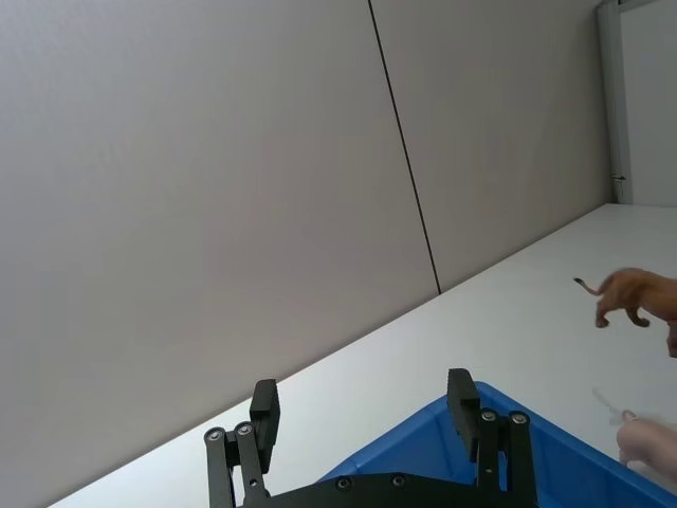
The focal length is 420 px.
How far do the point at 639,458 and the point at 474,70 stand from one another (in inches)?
20.99

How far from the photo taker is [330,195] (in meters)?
0.554

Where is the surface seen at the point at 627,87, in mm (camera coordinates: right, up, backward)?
(498, 278, -715)

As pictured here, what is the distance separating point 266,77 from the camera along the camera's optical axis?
19.42 inches

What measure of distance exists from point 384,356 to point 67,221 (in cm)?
39.3

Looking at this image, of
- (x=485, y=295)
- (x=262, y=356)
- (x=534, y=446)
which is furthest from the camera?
(x=485, y=295)

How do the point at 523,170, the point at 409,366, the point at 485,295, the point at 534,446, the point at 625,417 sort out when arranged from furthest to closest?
the point at 523,170 > the point at 485,295 > the point at 409,366 > the point at 625,417 > the point at 534,446

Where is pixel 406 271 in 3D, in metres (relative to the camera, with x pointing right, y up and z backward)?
(0.100, -0.036, -0.630)

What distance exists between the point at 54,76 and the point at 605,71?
834 millimetres

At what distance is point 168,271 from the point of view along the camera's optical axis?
475mm

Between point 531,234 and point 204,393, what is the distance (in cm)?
59.2

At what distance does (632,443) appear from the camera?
11.39 inches

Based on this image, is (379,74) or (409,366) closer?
(409,366)

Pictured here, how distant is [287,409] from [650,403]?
36.1 cm

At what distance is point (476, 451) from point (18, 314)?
1.499 ft

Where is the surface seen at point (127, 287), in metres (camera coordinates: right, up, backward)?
(-0.235, -0.044, -0.457)

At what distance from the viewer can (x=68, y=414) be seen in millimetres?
447

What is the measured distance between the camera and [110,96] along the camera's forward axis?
424 millimetres

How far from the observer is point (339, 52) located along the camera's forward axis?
52.9 cm

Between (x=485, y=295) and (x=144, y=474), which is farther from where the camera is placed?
(x=485, y=295)

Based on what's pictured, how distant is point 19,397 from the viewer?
1.392 ft

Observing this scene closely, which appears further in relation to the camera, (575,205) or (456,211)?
(575,205)

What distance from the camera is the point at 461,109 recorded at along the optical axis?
0.626 metres
